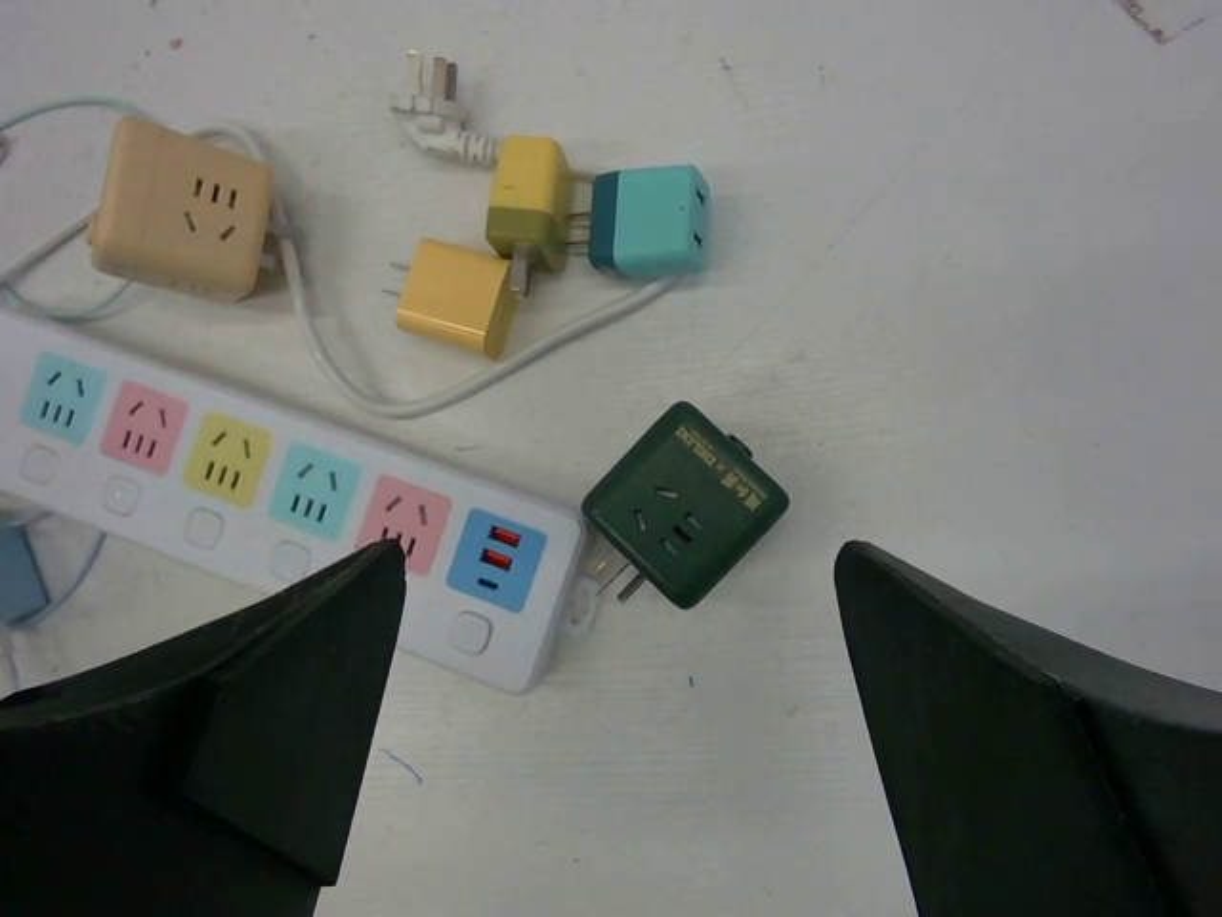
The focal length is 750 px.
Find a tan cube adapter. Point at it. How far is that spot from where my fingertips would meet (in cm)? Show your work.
Where the fingertips would meet: at (619, 561), depth ≈ 14.9 cm
Tan cube adapter: at (186, 207), depth ≈ 29.4 cm
Ahead = object depth − fingertip depth = 29.4 − 14.9 = 14.5 cm
Right of the fingertips ≈ -17.3 cm
Down from the fingertips ≈ -12.2 cm
Distance = √(ahead² + right² + down²) = √(14.5² + (-17.3)² + (-12.2)²) = 25.7 cm
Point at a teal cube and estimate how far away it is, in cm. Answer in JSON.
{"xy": [650, 222], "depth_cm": 29.8}
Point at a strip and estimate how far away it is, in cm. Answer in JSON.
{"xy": [426, 543], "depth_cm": 30.3}
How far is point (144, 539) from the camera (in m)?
0.317
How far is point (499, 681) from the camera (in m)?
0.297
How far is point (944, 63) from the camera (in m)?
0.321
